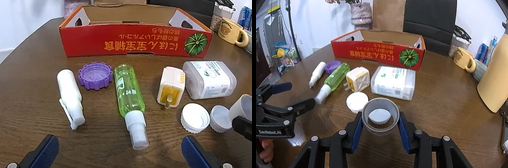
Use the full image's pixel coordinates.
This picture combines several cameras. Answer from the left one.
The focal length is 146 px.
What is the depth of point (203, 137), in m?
0.16
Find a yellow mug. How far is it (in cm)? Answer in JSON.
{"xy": [230, 34], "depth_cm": 38.3}
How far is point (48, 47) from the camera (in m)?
0.34
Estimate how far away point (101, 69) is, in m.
0.23
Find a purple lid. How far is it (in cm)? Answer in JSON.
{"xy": [94, 75], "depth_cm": 22.7}
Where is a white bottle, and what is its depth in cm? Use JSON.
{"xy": [70, 97], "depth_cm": 18.1}
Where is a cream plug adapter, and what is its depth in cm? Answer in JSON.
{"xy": [171, 89], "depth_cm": 17.9}
